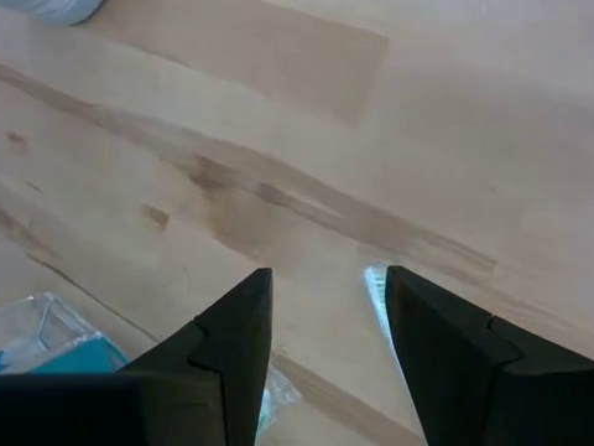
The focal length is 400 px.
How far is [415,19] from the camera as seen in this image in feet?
0.59

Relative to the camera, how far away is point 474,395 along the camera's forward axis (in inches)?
2.71

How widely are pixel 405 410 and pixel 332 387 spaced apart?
0.131 ft

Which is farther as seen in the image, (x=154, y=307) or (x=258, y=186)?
(x=154, y=307)

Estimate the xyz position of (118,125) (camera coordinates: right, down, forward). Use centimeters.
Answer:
(-11.5, -6.3, 25.8)

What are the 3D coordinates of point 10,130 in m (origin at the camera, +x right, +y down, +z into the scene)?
(-0.217, -0.070, 0.303)

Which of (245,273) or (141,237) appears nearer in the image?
(245,273)

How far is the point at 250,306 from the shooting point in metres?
0.08

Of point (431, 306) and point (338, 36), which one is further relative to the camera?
point (338, 36)

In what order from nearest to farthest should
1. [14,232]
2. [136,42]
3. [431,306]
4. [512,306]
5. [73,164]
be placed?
[431,306] → [512,306] → [136,42] → [73,164] → [14,232]

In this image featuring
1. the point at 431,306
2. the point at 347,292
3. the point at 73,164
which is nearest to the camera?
the point at 431,306

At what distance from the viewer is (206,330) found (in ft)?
0.24

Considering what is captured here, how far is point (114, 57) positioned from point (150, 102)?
0.130 ft

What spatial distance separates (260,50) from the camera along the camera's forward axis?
211 mm

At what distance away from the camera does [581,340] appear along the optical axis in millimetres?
171

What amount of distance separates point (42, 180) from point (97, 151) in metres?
0.06

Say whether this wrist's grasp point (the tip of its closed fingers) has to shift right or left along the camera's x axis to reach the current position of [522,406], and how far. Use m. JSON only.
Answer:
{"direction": "right", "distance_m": 0.021}

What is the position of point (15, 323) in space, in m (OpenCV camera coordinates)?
(-0.236, 0.084, 0.336)

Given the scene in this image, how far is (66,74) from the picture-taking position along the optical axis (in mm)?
271

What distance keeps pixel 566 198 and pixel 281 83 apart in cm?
14.2

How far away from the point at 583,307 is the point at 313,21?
17.8 centimetres

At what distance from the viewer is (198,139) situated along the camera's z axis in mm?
235

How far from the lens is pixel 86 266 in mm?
291

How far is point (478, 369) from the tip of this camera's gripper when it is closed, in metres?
0.05

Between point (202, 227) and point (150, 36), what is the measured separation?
11.7 centimetres

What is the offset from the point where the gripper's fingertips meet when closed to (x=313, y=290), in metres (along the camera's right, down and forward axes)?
(-0.002, 0.019, 0.110)

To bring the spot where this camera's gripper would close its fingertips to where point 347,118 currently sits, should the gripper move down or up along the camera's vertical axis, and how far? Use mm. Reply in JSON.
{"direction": "up", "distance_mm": 69}
